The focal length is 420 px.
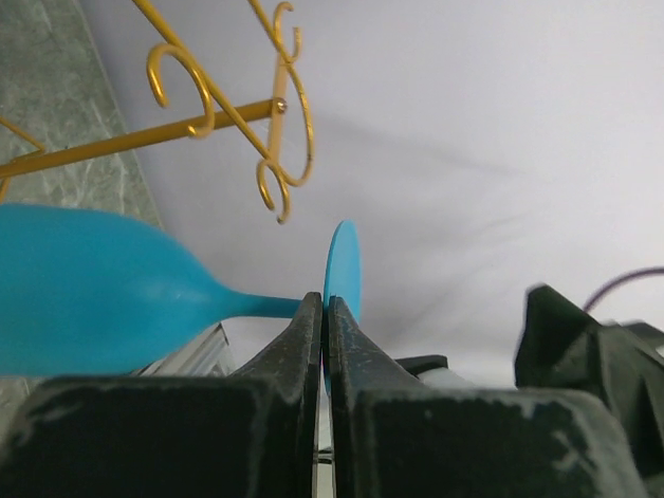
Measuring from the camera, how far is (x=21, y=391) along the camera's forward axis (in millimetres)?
393

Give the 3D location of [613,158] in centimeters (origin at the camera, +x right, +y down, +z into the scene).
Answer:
(35.5, -11.4, 51.8)

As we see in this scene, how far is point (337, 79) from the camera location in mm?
530

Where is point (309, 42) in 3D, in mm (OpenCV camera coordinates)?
(-29, -260, 521)

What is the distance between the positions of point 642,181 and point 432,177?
0.262 meters

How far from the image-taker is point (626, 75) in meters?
0.485

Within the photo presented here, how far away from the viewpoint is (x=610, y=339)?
0.184m

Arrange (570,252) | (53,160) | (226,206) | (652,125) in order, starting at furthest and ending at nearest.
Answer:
(226,206)
(570,252)
(652,125)
(53,160)

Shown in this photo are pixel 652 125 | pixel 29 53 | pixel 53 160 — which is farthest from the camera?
pixel 652 125

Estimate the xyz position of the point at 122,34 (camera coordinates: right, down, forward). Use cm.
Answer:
(-29.1, -29.8, 57.1)

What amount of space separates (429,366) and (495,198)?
9.41 inches

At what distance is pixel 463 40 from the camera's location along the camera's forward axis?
486 millimetres

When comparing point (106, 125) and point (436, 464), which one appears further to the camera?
point (106, 125)

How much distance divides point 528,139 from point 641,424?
1.306 ft

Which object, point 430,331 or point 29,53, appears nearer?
point 29,53

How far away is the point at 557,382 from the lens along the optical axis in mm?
248

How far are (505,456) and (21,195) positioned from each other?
0.517 meters

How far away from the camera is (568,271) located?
1.877 feet

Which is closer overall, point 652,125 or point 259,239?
point 652,125

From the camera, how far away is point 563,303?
0.233 meters

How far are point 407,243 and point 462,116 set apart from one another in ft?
0.601

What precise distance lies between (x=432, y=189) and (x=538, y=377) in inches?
13.63

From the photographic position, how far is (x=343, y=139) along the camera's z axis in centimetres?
55.6
